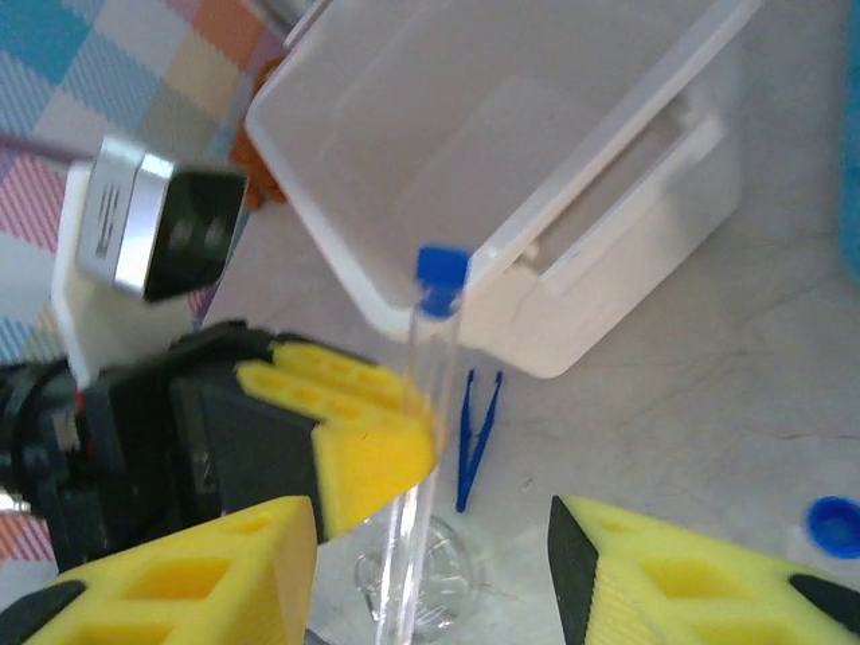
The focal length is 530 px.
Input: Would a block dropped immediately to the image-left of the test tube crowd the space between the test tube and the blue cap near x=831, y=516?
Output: no
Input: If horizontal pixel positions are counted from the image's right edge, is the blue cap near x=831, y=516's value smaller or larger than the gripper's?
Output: smaller
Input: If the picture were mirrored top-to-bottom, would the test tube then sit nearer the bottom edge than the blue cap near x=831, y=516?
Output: yes
